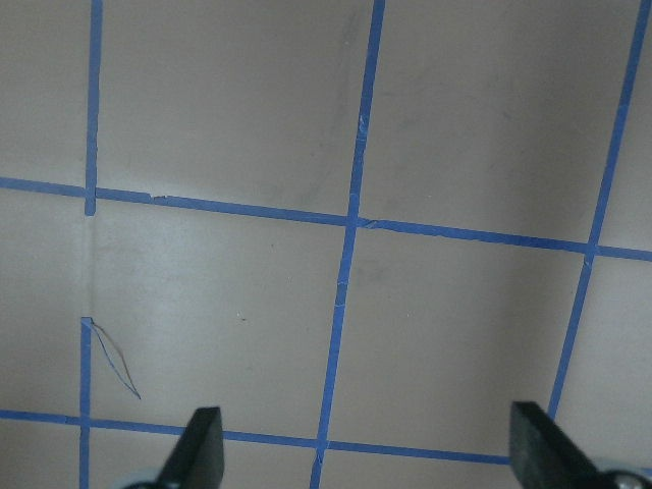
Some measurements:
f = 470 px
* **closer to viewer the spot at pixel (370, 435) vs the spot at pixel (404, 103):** The spot at pixel (404, 103)
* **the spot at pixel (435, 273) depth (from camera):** 46.5 centimeters
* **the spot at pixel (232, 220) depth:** 44.9 centimeters
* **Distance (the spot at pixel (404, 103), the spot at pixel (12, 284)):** 41.1 centimeters
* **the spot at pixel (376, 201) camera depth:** 44.9 centimeters
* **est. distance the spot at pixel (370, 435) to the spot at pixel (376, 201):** 24.8 centimeters
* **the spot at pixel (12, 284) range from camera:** 45.6 centimeters
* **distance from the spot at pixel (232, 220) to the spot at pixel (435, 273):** 20.3 centimeters
